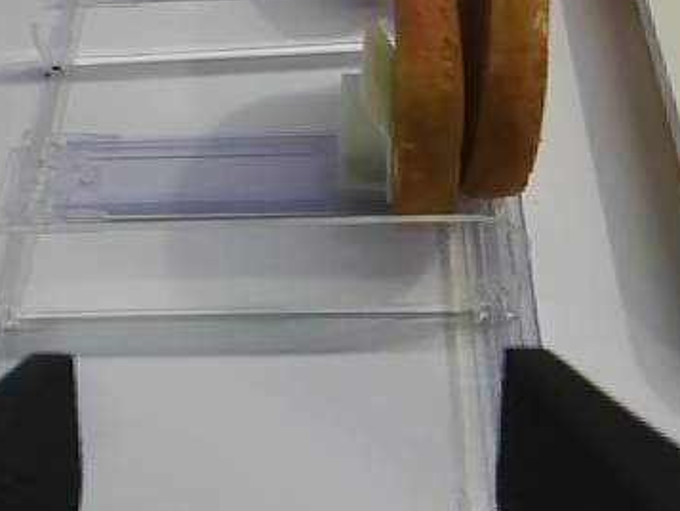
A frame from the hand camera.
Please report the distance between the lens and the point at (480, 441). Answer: 29.3 cm
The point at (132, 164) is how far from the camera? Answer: 35.1 cm
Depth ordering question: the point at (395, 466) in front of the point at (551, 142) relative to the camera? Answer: Yes
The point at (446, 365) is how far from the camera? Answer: 30.6 cm
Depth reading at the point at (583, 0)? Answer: 38.8 cm
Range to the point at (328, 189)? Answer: 34.3 cm
